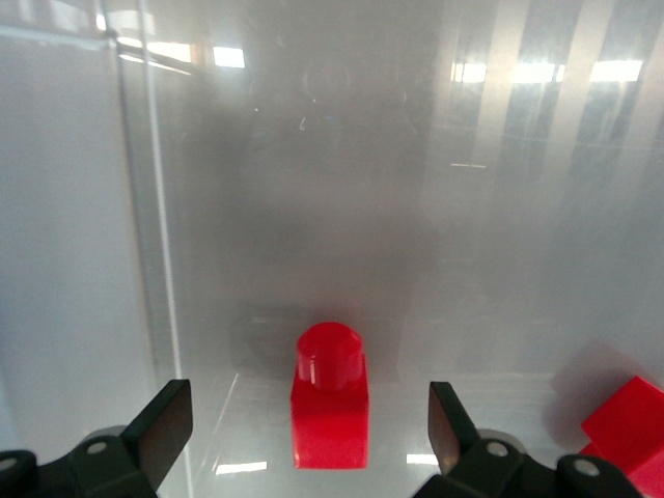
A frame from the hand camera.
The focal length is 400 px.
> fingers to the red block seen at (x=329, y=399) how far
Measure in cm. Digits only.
1.2
